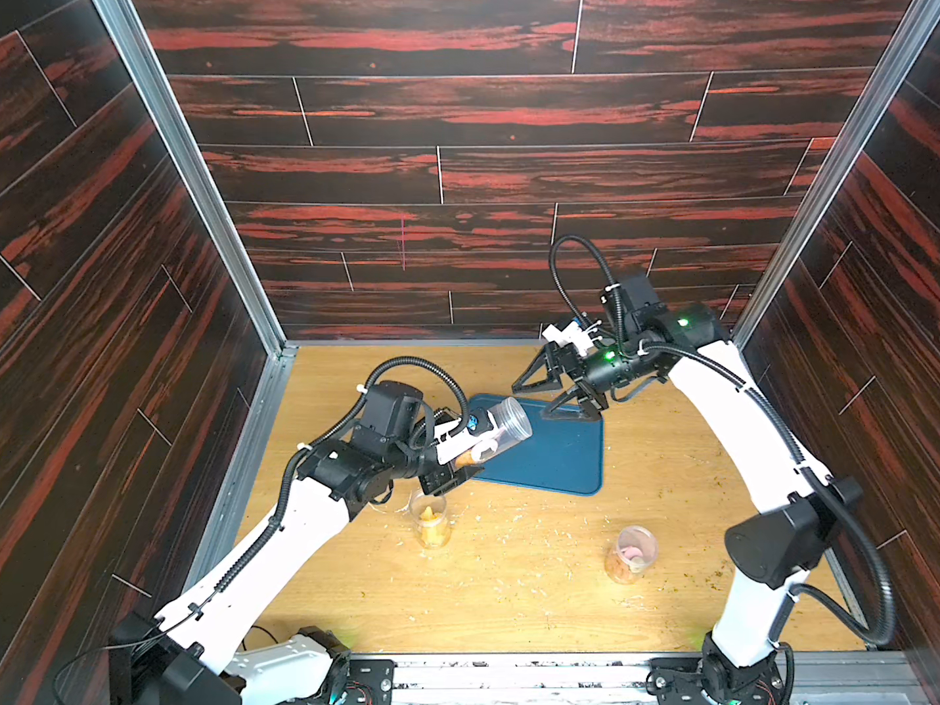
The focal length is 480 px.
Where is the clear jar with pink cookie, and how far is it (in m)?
(634, 554), 0.837 m
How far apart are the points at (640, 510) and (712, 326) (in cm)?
51.0
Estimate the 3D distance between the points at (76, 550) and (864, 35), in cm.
138.2
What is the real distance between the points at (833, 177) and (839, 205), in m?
0.05
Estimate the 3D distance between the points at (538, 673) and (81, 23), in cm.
120.9
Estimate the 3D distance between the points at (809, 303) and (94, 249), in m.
1.26
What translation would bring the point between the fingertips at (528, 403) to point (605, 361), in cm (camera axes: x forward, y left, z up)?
-7.4, -9.5, 5.8
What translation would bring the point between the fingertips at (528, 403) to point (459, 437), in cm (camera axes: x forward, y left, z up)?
-8.5, 9.8, -4.1
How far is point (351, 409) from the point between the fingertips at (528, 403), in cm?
26.0
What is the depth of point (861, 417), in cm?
84.8
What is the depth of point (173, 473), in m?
0.86
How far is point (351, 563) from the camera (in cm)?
88.1
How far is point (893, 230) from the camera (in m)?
0.78
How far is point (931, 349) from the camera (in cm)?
71.2
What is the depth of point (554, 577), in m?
0.86
